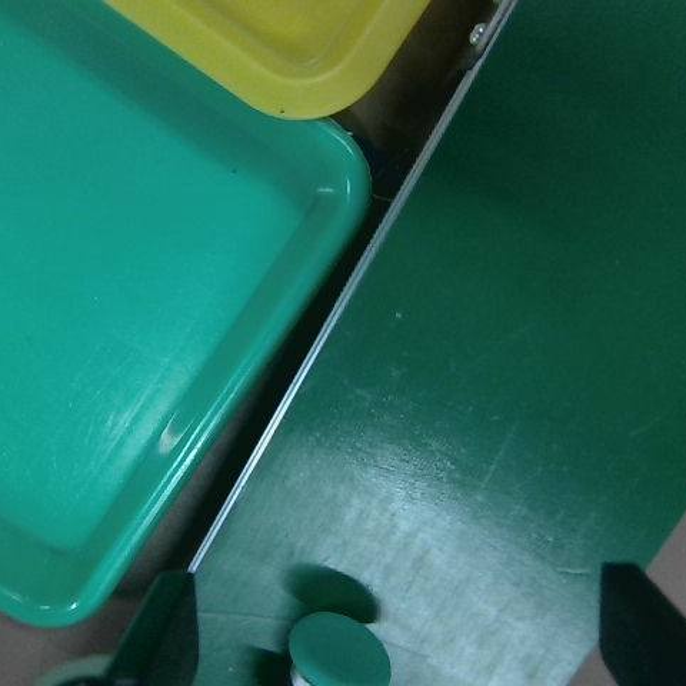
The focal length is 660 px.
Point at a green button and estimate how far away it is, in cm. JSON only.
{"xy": [336, 650], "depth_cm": 24.2}
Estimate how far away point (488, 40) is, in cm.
21.2
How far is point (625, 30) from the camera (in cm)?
21.0
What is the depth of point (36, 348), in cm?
28.9
